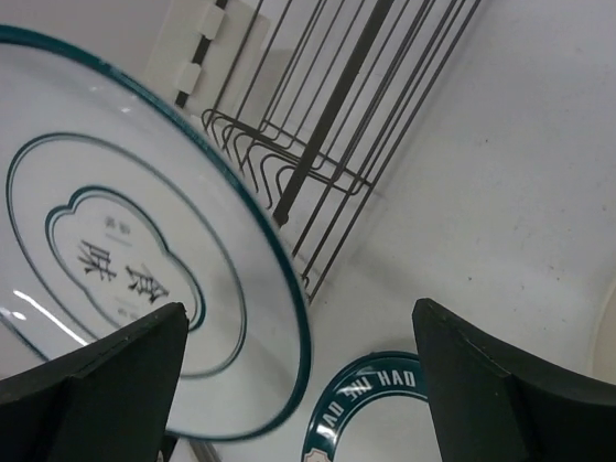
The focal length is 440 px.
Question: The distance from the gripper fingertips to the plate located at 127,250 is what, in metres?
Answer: About 0.076 m straight-line.

